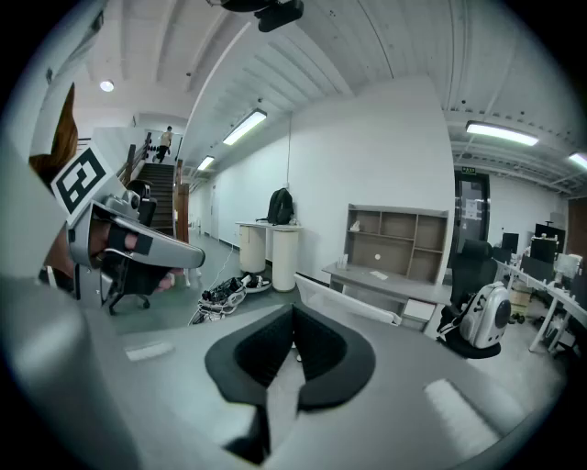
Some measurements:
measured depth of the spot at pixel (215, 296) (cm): 119.1
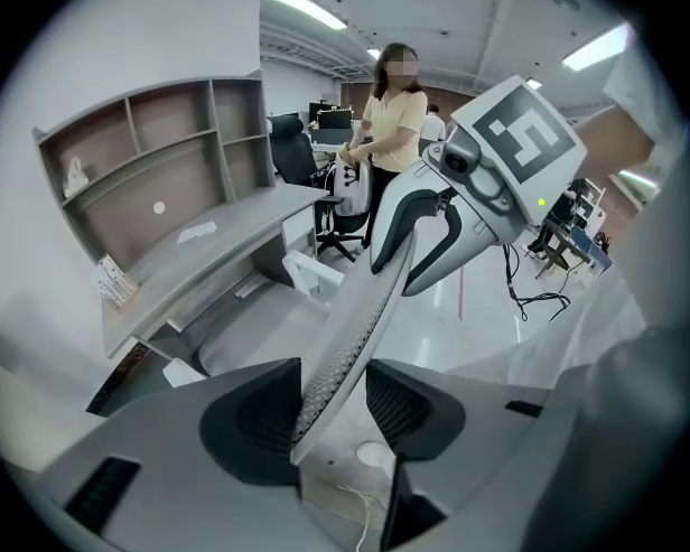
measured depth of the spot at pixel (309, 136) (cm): 242.6
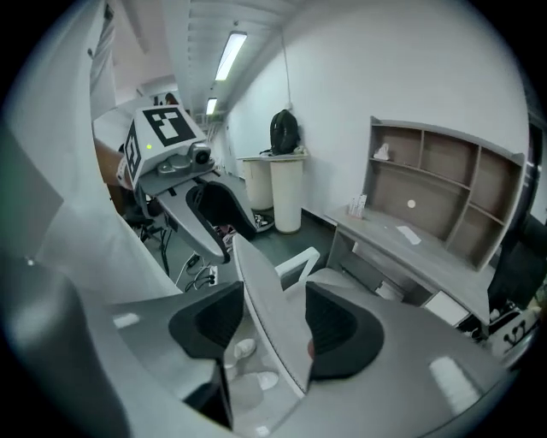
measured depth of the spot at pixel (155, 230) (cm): 134.3
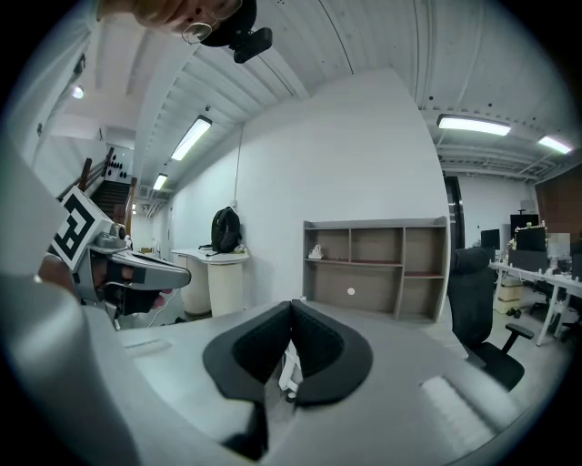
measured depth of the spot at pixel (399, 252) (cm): 71.4
